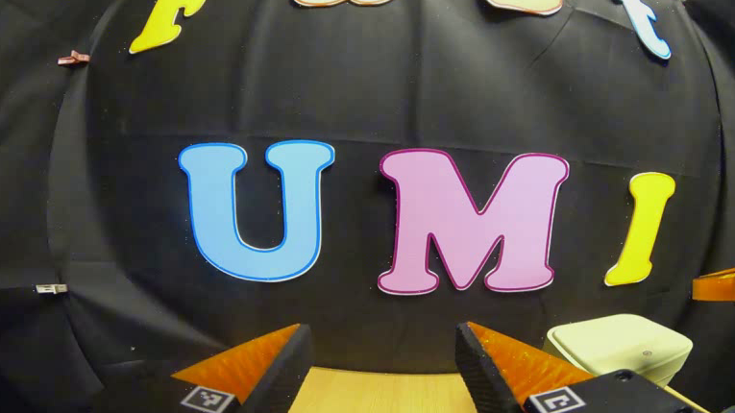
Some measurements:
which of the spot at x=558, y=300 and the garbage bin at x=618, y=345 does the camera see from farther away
the spot at x=558, y=300

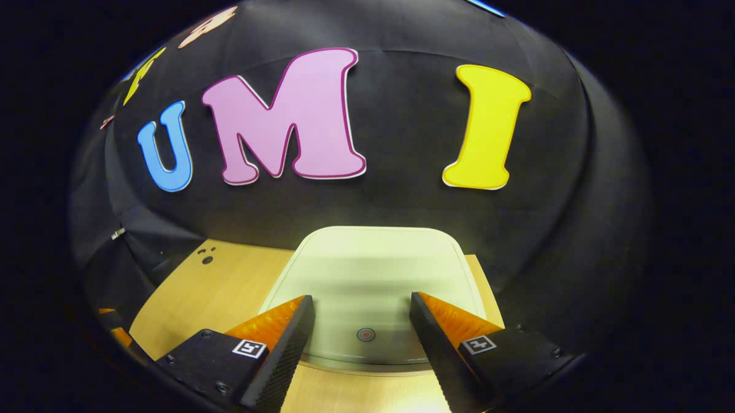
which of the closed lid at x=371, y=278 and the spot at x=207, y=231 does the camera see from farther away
the spot at x=207, y=231

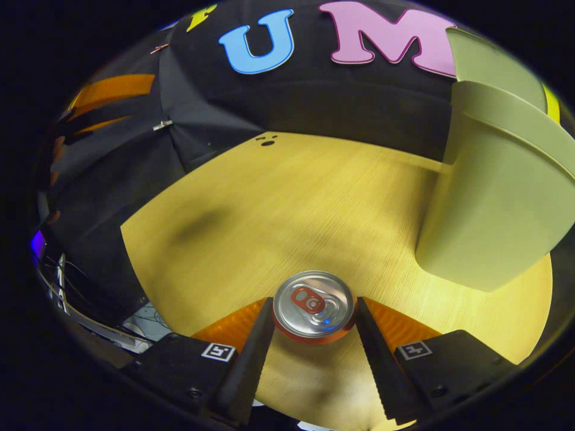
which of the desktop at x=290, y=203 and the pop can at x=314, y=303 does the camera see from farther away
the desktop

